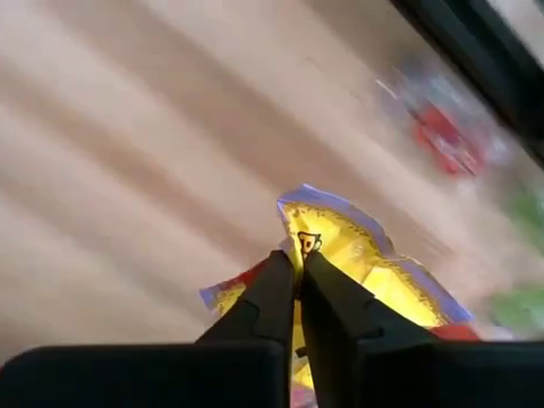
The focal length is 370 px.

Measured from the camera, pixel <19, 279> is nineteen centimetres away.
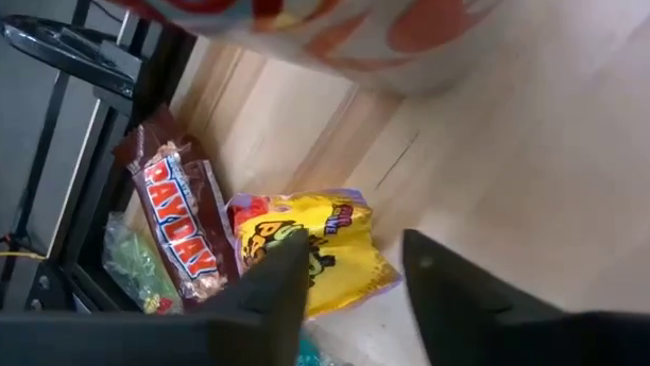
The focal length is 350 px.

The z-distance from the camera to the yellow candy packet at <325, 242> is ten centimetres.
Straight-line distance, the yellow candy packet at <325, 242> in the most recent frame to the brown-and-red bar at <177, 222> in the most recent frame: eight centimetres.
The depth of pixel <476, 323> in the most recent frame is six centimetres.
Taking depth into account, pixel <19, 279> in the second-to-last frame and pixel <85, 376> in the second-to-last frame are twenty centimetres apart.
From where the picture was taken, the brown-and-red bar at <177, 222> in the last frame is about sixteen centimetres away.
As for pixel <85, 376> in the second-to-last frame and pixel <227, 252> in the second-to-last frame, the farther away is pixel <227, 252> in the second-to-last frame.
